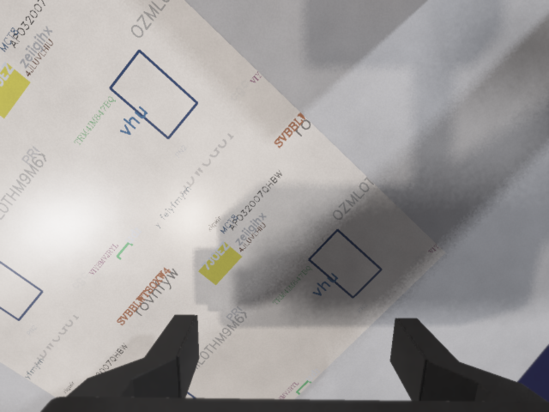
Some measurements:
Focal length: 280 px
The spot at column 263, row 330 and the spot at column 363, row 54 differ in depth, and the closer of them is the spot at column 363, row 54.
Ranking the spot at column 57, row 20 and the spot at column 350, row 340 by depth, the farther comes out as the spot at column 350, row 340.
A straight line from the spot at column 363, row 54 to the spot at column 212, row 93 would be 0.07 metres long.
The spot at column 212, row 93 is at a depth of 0.13 metres.
The segment joining the spot at column 112, row 23 and the spot at column 263, row 330 has a length of 0.17 metres.
The scene depth at the spot at column 283, row 172 is 0.14 metres.
